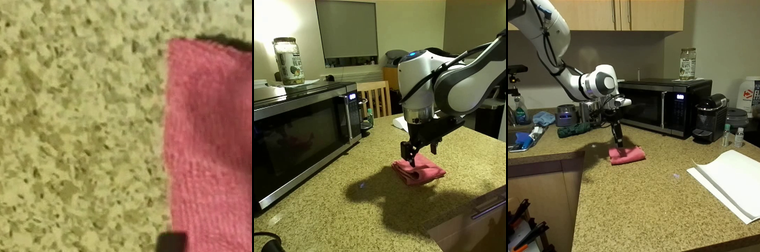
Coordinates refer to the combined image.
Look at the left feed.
Could you estimate how far the spot at x=172, y=29 is from the camera?
=> It's roughly 0.22m from the lens.
How far are the spot at x=240, y=88 and the spot at x=136, y=217 from each other?
=> 0.07m
At what distance from the camera does the spot at x=171, y=211 appear?
=> 0.23m from the camera.
is the spot at x=198, y=22 closer than 0.3m to the camera
=> Yes
What distance is the spot at x=240, y=88 from the camera at?
=> Depth: 0.21m.
